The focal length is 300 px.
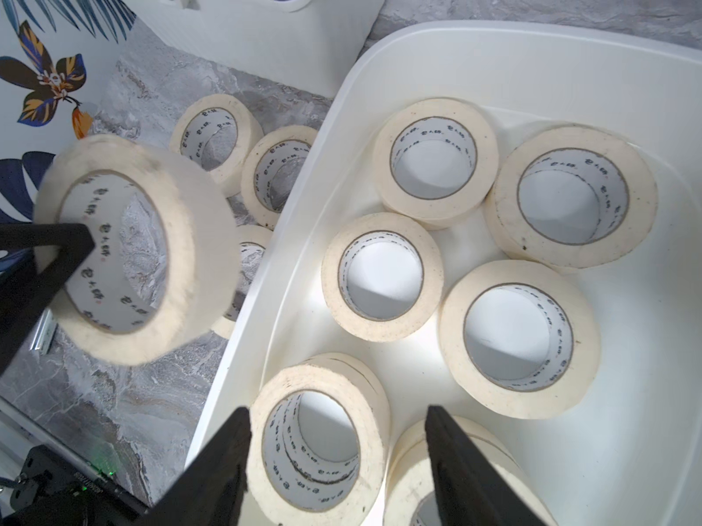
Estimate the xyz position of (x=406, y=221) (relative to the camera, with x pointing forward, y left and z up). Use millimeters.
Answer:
(285, -52, 37)

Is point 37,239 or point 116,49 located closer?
point 37,239

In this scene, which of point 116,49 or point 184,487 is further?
point 116,49

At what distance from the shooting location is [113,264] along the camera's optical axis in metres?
0.196

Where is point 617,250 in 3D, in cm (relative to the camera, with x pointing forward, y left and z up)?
(24.3, -21.3, 0.9)

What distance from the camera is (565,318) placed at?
0.802 feet

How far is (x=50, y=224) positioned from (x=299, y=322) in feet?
0.697

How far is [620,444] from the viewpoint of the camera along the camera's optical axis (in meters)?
0.250

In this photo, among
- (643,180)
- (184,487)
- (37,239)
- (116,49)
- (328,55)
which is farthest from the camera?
(116,49)

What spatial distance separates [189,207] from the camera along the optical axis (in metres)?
0.157

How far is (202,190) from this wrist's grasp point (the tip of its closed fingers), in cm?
14.4

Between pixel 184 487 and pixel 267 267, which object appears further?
pixel 267 267

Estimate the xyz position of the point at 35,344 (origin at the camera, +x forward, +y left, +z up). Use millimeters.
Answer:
(414, 459, -111)

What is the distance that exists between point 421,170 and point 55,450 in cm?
56.7

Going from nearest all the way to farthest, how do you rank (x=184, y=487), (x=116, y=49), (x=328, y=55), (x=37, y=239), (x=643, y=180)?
(x=184, y=487) → (x=37, y=239) → (x=643, y=180) → (x=328, y=55) → (x=116, y=49)

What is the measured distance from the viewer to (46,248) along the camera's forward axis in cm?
15.6

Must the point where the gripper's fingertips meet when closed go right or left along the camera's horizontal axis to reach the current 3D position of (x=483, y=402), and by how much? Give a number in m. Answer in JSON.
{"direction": "right", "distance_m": 0.109}

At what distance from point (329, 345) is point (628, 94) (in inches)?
13.29

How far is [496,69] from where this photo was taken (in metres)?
0.288

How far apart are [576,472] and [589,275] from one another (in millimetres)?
156

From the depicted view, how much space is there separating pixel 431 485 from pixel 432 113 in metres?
0.300

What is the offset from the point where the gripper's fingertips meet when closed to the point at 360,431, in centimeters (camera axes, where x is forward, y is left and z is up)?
(13.2, -0.9, -7.1)

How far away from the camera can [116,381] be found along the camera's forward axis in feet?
1.234

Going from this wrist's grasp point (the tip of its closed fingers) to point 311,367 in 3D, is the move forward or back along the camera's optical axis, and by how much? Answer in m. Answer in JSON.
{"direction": "forward", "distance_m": 0.150}

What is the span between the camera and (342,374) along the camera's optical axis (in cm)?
23.9

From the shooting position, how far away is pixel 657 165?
26.4 cm

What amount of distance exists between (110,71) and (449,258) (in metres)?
0.678
